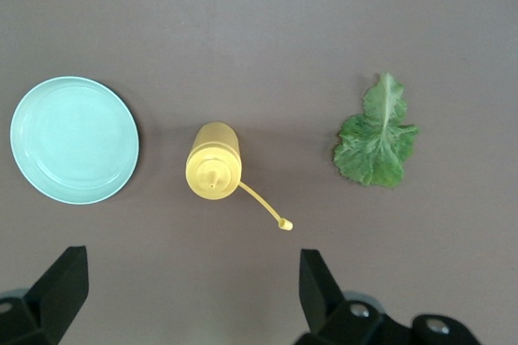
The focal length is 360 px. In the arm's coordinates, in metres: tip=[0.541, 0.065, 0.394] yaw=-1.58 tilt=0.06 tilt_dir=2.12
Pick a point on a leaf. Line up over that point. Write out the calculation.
Leaf: at (375, 146)
Spot straight below the gripper: (220, 148)
Error right in the picture: about 0.224 m
Error up in the picture: about -0.028 m
Picture right, in the arm's axes = (cos(yaw), sin(yaw)) = (cos(-1.58), sin(-1.58)) = (-0.009, -1.000)
Picture up, in the arm's axes = (-sin(yaw), cos(yaw)) = (1.000, -0.009)
Move = error right * picture right + error up * picture up = 0.224 * (-0.009, -1.000) + (-0.028) * (1.000, -0.009) = (-0.030, -0.224) m
New position = tip + move = (0.541, 0.065) + (-0.030, -0.224) = (0.511, -0.159) m
Length of the move = sqrt((-0.030)^2 + (-0.224)^2) = 0.226 m
Lined up before the move (within 0.02 m)? 0.226 >= 0.02, so no
